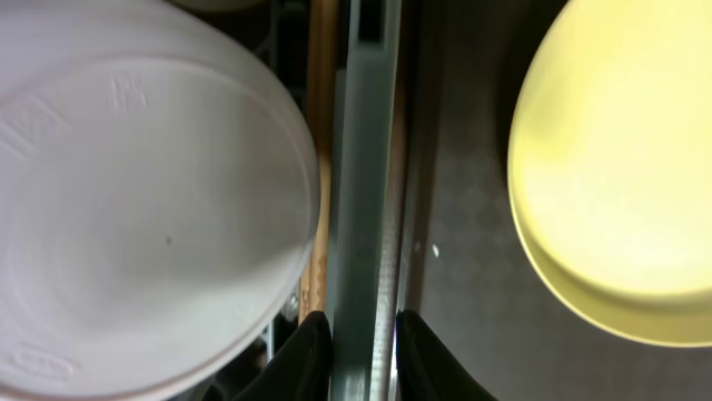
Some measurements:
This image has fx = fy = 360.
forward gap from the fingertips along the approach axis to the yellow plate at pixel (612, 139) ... 4in
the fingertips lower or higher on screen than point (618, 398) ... higher
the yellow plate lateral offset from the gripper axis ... 5in to the right
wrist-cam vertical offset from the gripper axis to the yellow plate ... 1in up
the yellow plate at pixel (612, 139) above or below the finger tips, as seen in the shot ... above
